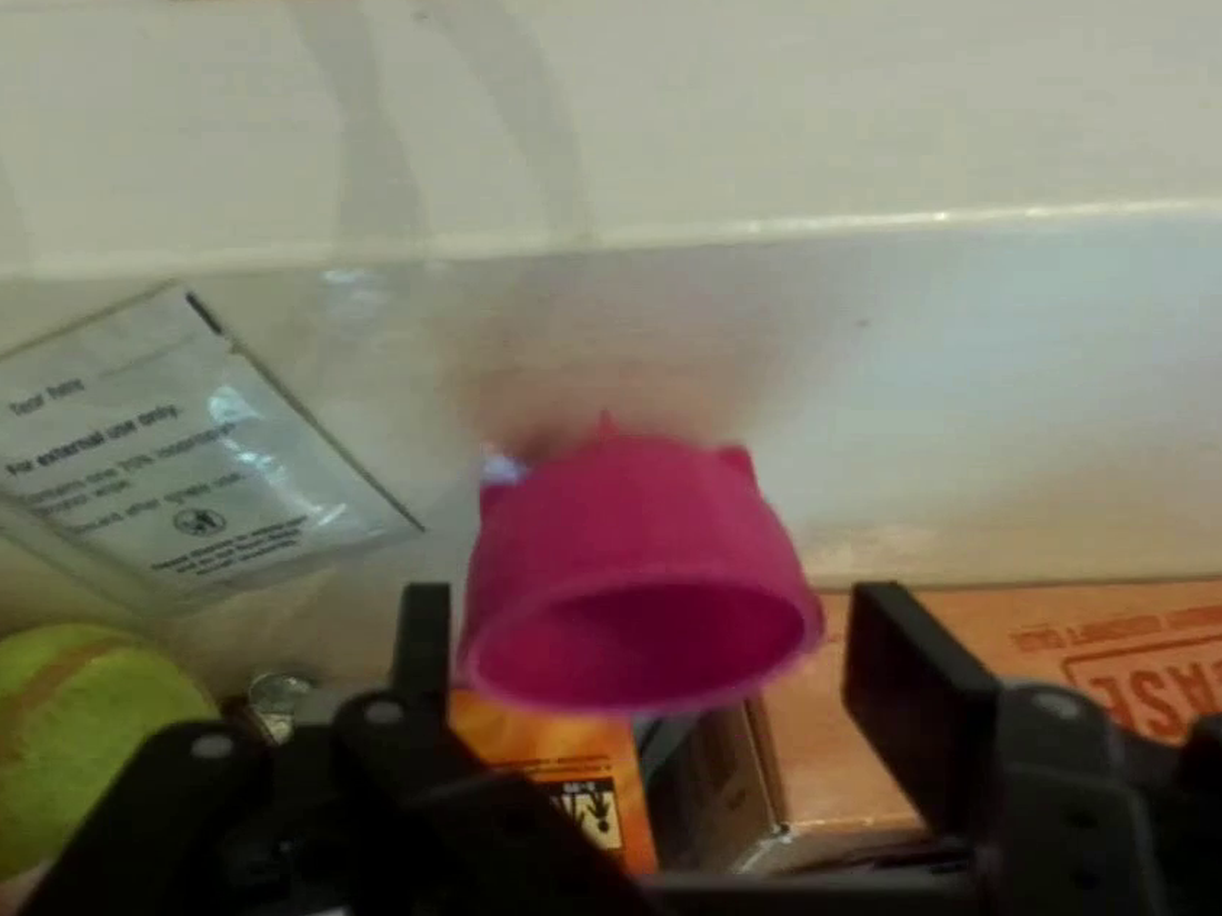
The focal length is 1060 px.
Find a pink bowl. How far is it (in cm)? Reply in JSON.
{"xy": [639, 605], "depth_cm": 20.2}
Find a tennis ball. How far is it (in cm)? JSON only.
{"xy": [34, 725], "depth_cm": 19.8}
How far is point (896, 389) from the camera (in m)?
0.184
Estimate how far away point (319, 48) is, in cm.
16.8
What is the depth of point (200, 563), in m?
0.210
